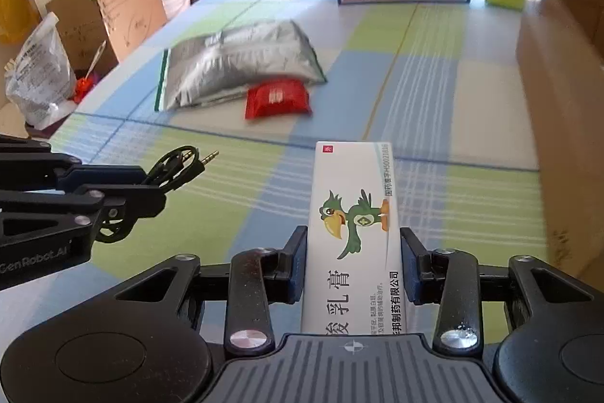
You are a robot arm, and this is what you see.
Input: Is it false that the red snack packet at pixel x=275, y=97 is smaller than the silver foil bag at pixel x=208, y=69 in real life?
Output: no
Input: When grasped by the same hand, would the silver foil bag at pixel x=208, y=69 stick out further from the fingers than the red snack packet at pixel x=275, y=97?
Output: yes
